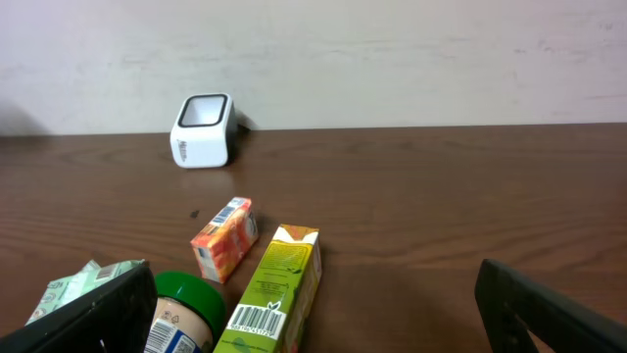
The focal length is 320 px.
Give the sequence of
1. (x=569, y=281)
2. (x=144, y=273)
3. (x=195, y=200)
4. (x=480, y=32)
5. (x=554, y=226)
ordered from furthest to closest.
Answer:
1. (x=480, y=32)
2. (x=195, y=200)
3. (x=554, y=226)
4. (x=569, y=281)
5. (x=144, y=273)

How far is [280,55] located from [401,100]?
0.230m

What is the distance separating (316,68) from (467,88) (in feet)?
0.875

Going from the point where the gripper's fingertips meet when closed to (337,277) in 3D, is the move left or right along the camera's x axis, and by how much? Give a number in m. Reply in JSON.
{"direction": "right", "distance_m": 0.026}

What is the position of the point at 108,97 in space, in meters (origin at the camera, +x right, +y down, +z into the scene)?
(-0.402, -0.154, 0.627)

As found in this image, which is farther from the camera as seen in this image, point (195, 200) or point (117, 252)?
point (195, 200)

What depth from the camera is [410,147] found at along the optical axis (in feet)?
1.733

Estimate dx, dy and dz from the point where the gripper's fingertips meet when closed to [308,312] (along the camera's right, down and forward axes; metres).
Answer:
(-0.002, 0.077, 0.164)

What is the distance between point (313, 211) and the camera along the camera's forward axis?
39.6cm

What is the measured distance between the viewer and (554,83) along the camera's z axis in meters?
0.536

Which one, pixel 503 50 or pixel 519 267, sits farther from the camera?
pixel 503 50

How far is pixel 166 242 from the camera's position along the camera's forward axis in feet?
1.189

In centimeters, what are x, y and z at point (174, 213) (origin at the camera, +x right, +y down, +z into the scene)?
(-17.6, 4.9, 41.1)

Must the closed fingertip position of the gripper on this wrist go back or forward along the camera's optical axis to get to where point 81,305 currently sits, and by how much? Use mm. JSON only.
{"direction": "back", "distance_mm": 25}

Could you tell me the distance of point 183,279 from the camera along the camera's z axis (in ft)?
0.764

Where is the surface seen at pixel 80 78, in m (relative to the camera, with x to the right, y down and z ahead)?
(-0.445, -0.186, 0.610)

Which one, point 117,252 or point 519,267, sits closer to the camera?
point 519,267

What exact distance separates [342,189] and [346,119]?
8.43 inches

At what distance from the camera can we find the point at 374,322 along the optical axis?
0.858 ft

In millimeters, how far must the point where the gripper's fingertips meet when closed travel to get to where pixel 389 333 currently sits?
192

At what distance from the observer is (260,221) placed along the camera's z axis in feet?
1.265

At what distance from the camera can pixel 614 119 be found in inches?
22.00

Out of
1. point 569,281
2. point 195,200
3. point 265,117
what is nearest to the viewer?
point 569,281

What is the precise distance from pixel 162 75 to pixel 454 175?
0.535 meters

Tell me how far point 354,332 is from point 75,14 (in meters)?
0.669

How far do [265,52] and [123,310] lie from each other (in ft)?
1.753

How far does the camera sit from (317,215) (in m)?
0.388
